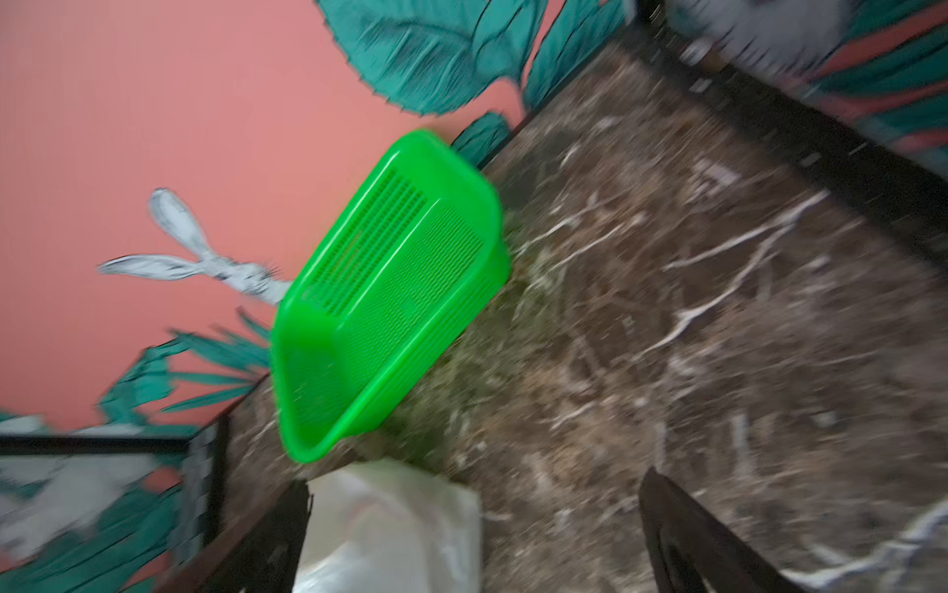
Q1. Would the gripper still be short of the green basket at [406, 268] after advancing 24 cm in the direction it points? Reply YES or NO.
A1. YES

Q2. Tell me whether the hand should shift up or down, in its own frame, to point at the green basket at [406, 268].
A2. The gripper should go down.

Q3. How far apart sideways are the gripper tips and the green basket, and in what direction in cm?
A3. About 10.2 cm to the left.

